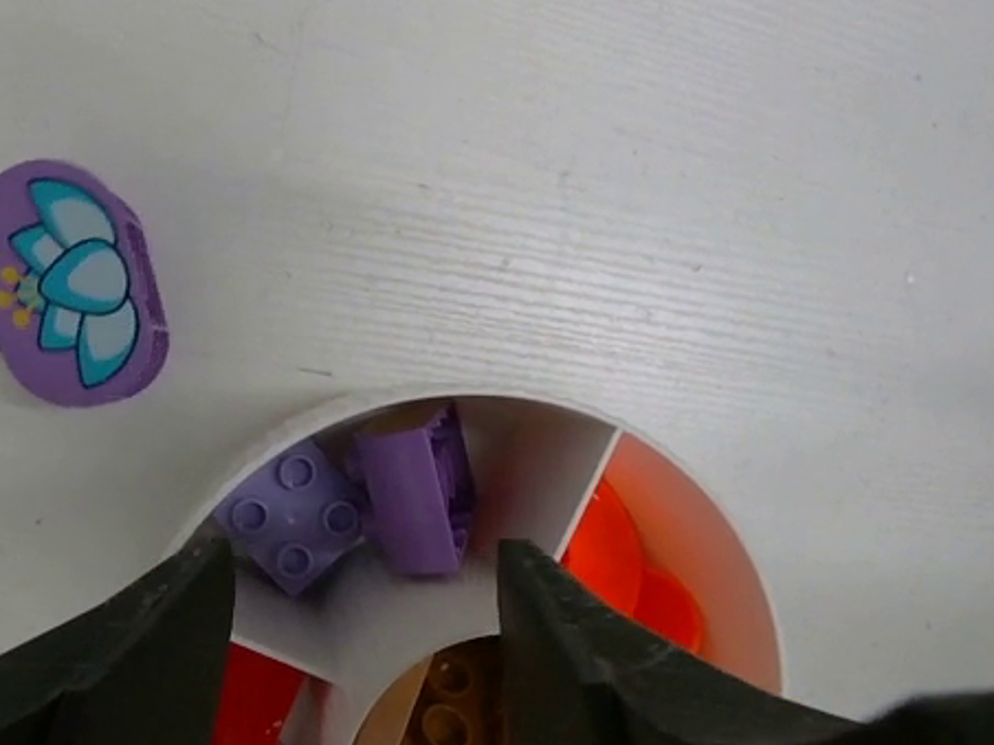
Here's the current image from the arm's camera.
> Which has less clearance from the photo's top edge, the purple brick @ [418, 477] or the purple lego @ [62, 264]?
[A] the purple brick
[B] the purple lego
B
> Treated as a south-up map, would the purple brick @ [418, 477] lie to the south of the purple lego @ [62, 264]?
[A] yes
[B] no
B
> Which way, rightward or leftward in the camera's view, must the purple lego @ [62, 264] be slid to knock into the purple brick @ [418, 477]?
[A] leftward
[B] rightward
B
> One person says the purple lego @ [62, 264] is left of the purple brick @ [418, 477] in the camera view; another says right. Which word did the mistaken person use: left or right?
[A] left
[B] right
B
